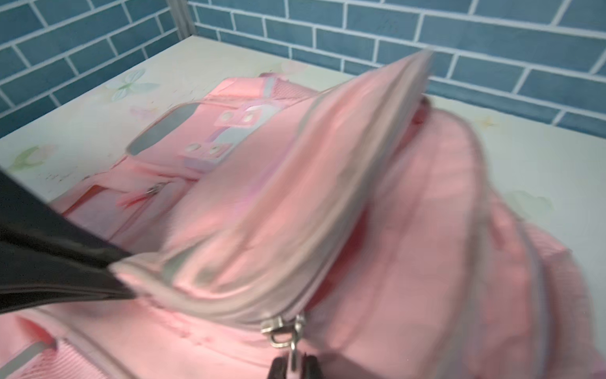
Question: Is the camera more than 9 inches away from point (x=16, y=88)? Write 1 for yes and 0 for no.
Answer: 1

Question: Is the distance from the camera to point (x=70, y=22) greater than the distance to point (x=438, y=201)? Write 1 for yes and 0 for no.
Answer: 1

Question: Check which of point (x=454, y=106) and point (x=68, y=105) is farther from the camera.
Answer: The more distant is point (x=68, y=105).

